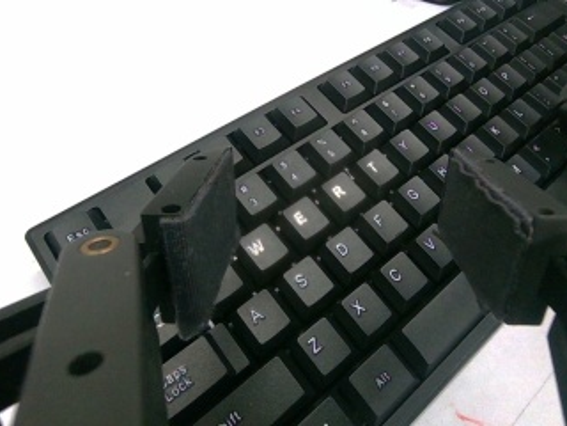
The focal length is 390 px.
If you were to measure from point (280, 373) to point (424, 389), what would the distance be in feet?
0.155

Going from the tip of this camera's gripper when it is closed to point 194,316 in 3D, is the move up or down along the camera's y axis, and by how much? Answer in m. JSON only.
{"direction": "down", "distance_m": 0.027}

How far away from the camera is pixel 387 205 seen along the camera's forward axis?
0.475 ft

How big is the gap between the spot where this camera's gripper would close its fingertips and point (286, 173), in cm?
4.4

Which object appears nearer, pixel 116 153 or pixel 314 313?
pixel 314 313

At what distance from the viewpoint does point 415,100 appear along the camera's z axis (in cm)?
17.2

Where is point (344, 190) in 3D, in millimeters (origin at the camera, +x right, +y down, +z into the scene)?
(24, -9, 147)

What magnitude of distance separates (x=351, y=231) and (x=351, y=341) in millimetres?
38

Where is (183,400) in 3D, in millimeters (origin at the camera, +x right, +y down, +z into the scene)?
(-29, 54, 113)

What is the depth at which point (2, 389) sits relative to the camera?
0.066m

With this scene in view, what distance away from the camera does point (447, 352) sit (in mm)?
125

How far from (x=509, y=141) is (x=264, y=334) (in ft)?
0.439

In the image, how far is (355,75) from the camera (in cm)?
18.1

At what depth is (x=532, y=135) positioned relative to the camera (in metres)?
0.171

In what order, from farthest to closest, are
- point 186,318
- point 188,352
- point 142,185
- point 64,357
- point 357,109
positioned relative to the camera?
point 357,109
point 142,185
point 188,352
point 186,318
point 64,357

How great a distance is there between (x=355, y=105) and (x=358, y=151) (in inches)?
1.00

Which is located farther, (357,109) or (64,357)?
(357,109)

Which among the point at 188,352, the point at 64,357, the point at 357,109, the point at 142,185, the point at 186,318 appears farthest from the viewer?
the point at 357,109

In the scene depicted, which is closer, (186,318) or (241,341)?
(186,318)

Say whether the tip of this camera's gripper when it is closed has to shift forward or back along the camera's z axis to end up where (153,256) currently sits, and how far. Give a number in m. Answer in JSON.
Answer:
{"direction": "back", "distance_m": 0.029}

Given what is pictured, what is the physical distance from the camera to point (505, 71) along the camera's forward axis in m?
0.183

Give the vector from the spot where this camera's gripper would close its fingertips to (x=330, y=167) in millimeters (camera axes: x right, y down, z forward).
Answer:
(5, -13, 45)

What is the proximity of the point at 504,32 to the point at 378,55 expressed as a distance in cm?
7.5

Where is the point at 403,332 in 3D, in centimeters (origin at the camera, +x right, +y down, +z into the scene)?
(4.0, 4.0, 12.4)

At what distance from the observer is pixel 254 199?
0.467ft

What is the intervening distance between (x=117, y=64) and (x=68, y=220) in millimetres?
98

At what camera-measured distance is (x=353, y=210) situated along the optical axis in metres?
0.144
